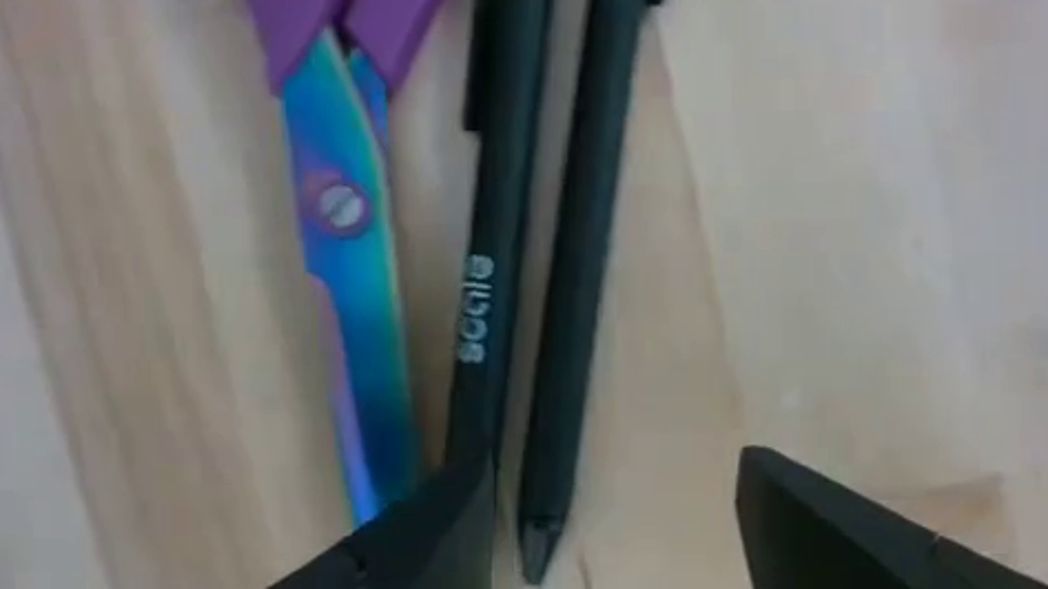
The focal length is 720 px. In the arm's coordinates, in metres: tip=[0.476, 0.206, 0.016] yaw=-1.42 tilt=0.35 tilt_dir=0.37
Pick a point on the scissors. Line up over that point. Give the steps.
Scissors: at (340, 16)
Going straight down, the gripper lands at: (627, 463)
Gap right in the image ≈ -0.049 m
Gap up in the image ≈ 0.076 m
Image right, in the arm's axes = (cos(yaw), sin(yaw)) = (cos(-1.42), sin(-1.42)) = (0.150, -0.989)
Image up, in the arm's axes = (-sin(yaw), cos(yaw)) = (0.989, 0.150)
Move = gap right · image right + gap up · image up = -0.049 · (0.150, -0.989) + 0.076 · (0.989, 0.150) = (0.068, 0.060) m
Target = tip + move = (0.476, 0.206) + (0.068, 0.060) = (0.544, 0.266) m
Distance to move = √(0.068² + 0.060²) = 0.091 m
Lined up already (within 0.02 m)? 0.091 ≥ 0.02, so no
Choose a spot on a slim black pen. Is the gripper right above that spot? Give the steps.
Slim black pen: at (557, 370)
Going straight down, the gripper lands at: (627, 463)
Gap right in the image ≈ -0.013 m
Gap up in the image ≈ 0.017 m
Image right, in the arm's axes = (cos(yaw), sin(yaw)) = (cos(-1.42), sin(-1.42)) = (0.150, -0.989)
Image up, in the arm's axes = (-sin(yaw), cos(yaw)) = (0.989, 0.150)
Move = gap right · image right + gap up · image up = -0.013 · (0.150, -0.989) + 0.017 · (0.989, 0.150) = (0.015, 0.015) m
Target = tip + move = (0.476, 0.206) + (0.015, 0.015) = (0.491, 0.221) m
Distance to move = √(0.015² + 0.015²) = 0.021 m
Lined up (within 0.02 m)? 0.021 ≥ 0.02, so no
